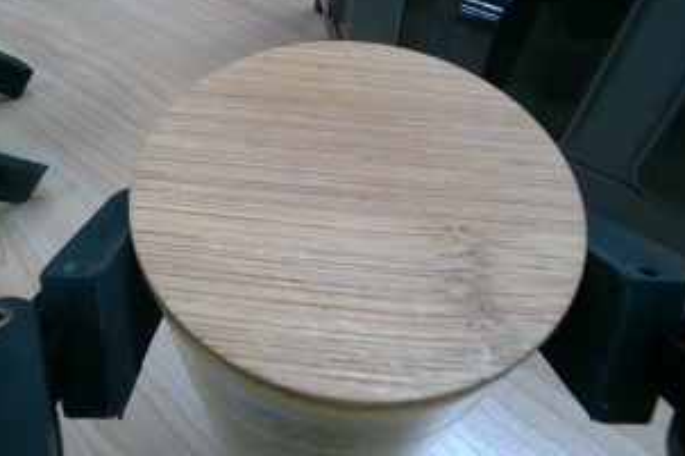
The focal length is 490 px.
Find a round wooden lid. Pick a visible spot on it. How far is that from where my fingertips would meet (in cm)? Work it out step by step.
Where the fingertips would meet: at (327, 220), depth ≈ 11.2 cm
Round wooden lid: at (359, 212), depth ≈ 6.1 cm
Ahead = object depth - fingertip depth = 6.1 - 11.2 = -5.1 cm
Right of the fingertips ≈ 0.0 cm
Down from the fingertips ≈ -0.5 cm
Distance = √(ahead² + right² + down²) = √((-5.1)² + 0.0² + (-0.5)²) = 5.1 cm
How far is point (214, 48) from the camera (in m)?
0.342
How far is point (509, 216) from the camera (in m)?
0.061
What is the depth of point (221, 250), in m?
0.057
